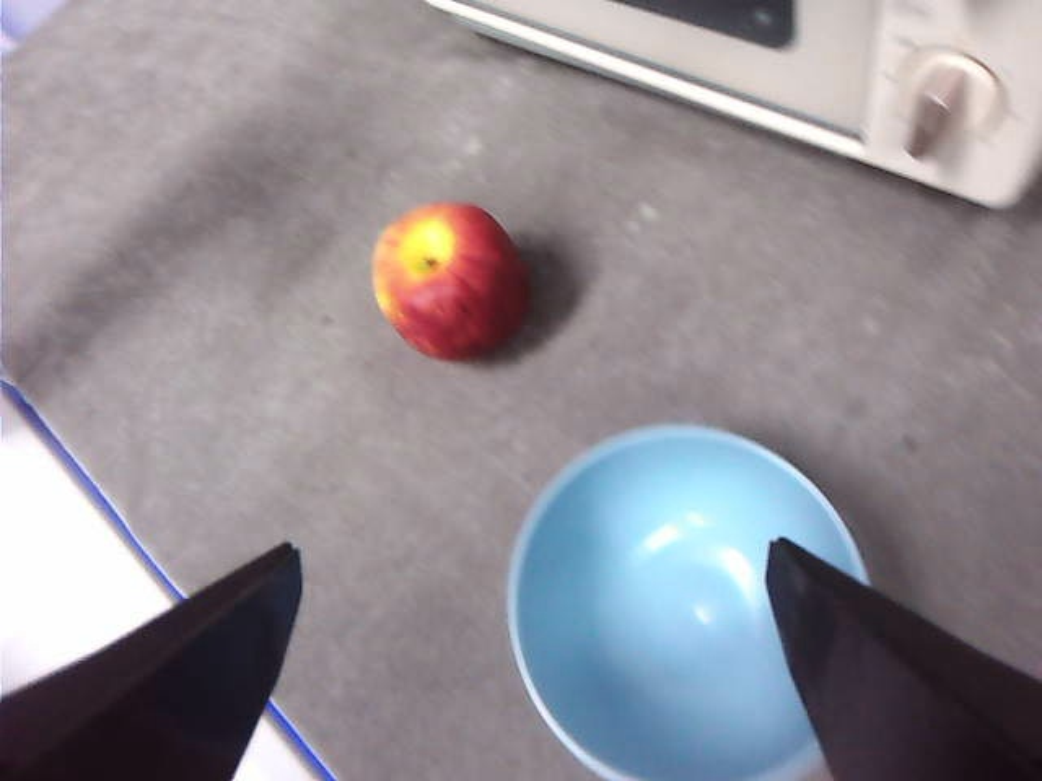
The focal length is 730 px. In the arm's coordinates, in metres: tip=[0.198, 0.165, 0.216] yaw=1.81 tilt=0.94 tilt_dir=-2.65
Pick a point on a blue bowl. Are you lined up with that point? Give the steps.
Blue bowl: at (645, 641)
Going straight down, the gripper lands at: (690, 704)
Error right in the picture ≈ -0.016 m
Error up in the picture ≈ 0.023 m
Picture right, in the arm's axes = (cos(yaw), sin(yaw)) = (cos(1.81), sin(1.81)) = (-0.237, 0.972)
Picture up, in the arm's axes = (-sin(yaw), cos(yaw)) = (-0.972, -0.237)
Move = error right × picture right + error up × picture up = -0.016 × (-0.237, 0.972) + 0.023 × (-0.972, -0.237) = (-0.019, -0.021) m
Target = tip + move = (0.198, 0.165) + (-0.019, -0.021) = (0.179, 0.144) m
Length of the move = √((-0.019)² + (-0.021)²) = 0.028 m
Lined up (within 0.02 m)? 0.028 ≥ 0.02, so no
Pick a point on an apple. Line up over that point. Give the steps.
Apple: at (450, 275)
Going straight down, the gripper lands at: (690, 704)
Error right in the picture ≈ -0.082 m
Error up in the picture ≈ 0.172 m
Picture right, in the arm's axes = (cos(yaw), sin(yaw)) = (cos(1.81), sin(1.81)) = (-0.237, 0.972)
Picture up, in the arm's axes = (-sin(yaw), cos(yaw)) = (-0.972, -0.237)
Move = error right × picture right + error up × picture up = -0.082 × (-0.237, 0.972) + 0.172 × (-0.972, -0.237) = (-0.148, -0.120) m
Target = tip + move = (0.198, 0.165) + (-0.148, -0.120) = (0.050, 0.045) m
Length of the move = √((-0.148)² + (-0.120)²) = 0.191 m
Lined up before the move (within 0.02 m)? 0.191 ≥ 0.02, so no
